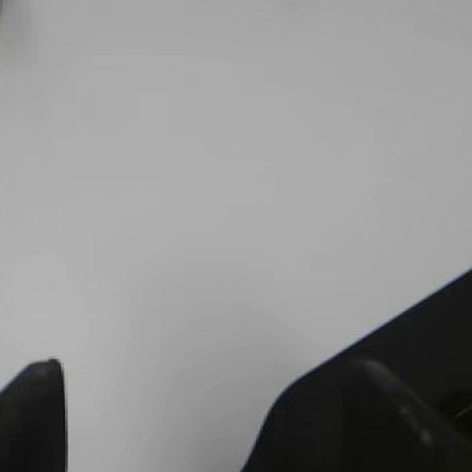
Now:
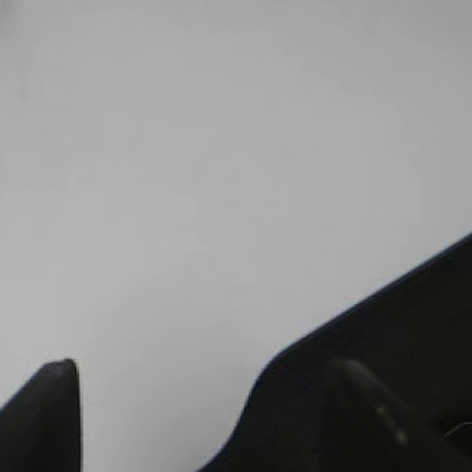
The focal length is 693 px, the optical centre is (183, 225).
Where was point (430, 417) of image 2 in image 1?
[443, 394]
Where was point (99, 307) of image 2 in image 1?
[121, 334]
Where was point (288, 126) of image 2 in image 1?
[303, 150]
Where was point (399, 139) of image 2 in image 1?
[412, 163]
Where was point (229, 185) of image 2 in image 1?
[245, 211]
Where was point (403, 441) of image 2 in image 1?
on the gripper
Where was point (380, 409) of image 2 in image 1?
on the gripper
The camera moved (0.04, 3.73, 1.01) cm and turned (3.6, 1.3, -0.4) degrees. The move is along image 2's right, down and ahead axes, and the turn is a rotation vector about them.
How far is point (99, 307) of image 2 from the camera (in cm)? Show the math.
Match in image 1: (121, 334)
Lens distortion: small
Corrected for the turn = (121, 334) rotated by (-3.6, -1.3, 0.4) degrees = (103, 379)
Parallax in y = 379 - 307 = 72 px
Pixels from centre = 379 - 225 = 154 px
Depth = (focal length * move down - pixels from centre * move ahead) / parallax = (693 * 3.73 - 154 * 1.01) / 72 = (2584.89 - 155.54) / 72 = 2429.35 / 72 = 33.7 cm
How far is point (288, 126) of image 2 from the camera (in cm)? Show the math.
Match in image 1: (303, 150)
Lens distortion: small
Corrected for the turn = (303, 150) rotated by (-3.6, -1.3, 0.4) degrees = (287, 195)
Parallax in y = 195 - 126 = 69 px
Pixels from centre = 195 - 225 = -30 px
Depth = (focal length * move down - pixels from centre * move ahead) / parallax = (693 * 3.73 - (-30) * 1.01) / 69 = (2584.89 - (-30.3)) / 69 = 2615.19 / 69 = 37.9 cm
